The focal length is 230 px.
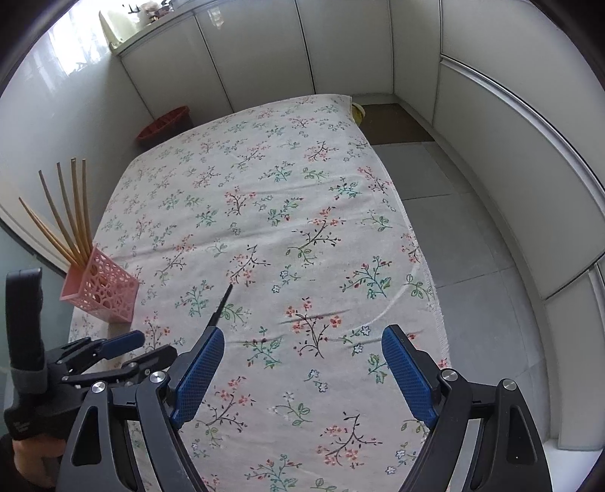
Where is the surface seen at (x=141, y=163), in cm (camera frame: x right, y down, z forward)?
(-43.1, -27.2, 46.3)

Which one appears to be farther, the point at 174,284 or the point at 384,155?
the point at 384,155

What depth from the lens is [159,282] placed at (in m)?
0.279

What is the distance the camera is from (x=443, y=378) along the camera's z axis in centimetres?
6.7

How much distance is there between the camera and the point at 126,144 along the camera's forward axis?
2.119 ft

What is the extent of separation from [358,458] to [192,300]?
24.3 cm

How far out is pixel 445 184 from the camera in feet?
2.158

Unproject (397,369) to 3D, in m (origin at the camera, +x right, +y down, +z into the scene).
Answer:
(0.043, 0.047, 0.093)

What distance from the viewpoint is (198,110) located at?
2.781 ft

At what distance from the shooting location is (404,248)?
9.22 inches

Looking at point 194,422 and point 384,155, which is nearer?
point 194,422

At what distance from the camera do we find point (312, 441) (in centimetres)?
16.1

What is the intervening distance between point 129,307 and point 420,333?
36.0cm

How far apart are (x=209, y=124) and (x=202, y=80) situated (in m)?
0.573

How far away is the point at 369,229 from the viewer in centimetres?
25.1

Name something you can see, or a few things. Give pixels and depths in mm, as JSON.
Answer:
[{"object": "basket", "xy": [106, 291], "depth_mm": 218}, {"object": "red waste bin", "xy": [163, 127], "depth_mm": 646}]

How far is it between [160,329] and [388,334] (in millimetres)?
263

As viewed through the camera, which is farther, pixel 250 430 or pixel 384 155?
pixel 384 155
